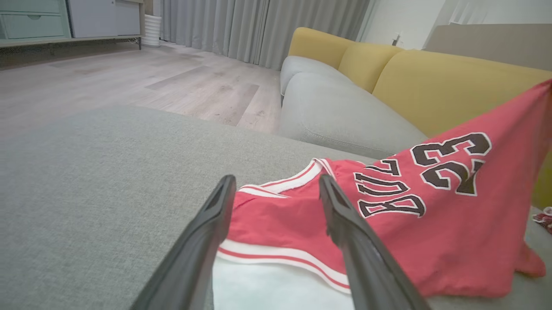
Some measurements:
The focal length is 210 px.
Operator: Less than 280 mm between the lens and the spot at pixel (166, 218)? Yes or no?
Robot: Yes
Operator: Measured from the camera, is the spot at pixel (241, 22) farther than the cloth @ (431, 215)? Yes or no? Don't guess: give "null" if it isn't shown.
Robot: Yes
